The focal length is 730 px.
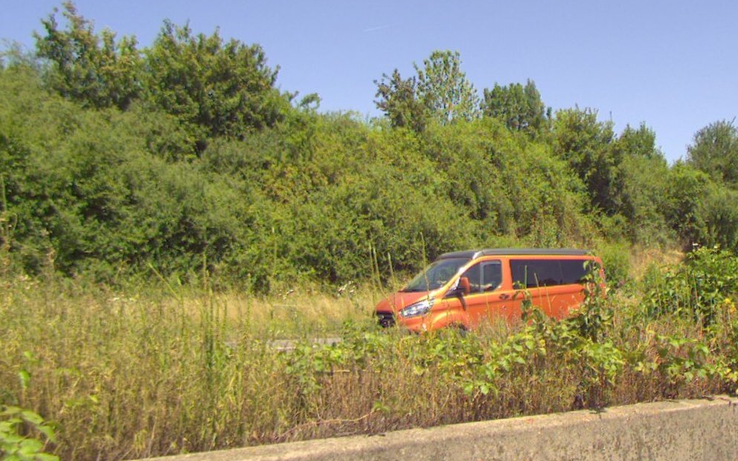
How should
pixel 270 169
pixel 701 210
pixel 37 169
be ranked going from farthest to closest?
pixel 701 210 → pixel 270 169 → pixel 37 169

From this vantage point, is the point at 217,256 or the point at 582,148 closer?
the point at 217,256

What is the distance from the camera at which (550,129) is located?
36882 mm

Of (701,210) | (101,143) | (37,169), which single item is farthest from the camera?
(701,210)

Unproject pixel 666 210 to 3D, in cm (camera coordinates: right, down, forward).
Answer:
(1614, -106, 3835)

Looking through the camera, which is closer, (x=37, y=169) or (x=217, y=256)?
(x=37, y=169)

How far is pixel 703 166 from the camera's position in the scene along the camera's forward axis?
3703 cm

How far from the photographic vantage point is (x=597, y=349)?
3102 mm

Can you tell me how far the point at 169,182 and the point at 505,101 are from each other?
2487 cm

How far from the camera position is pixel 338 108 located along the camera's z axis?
31.5 meters

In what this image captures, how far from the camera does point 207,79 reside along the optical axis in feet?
94.0

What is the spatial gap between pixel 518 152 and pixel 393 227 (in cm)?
982

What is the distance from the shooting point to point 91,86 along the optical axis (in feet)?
89.6

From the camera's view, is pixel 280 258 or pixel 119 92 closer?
pixel 280 258

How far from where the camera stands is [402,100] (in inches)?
1227

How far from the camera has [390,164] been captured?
2878 centimetres

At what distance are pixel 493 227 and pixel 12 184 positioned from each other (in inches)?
711

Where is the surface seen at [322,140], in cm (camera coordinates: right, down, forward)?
(-174, -339, 2900)

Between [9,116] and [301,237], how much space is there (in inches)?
368

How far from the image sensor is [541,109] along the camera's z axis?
4566cm

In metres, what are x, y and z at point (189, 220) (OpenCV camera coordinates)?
(-5.68, -0.29, 24.21)

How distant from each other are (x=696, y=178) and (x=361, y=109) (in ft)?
61.5

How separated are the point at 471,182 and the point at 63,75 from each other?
51.9 feet
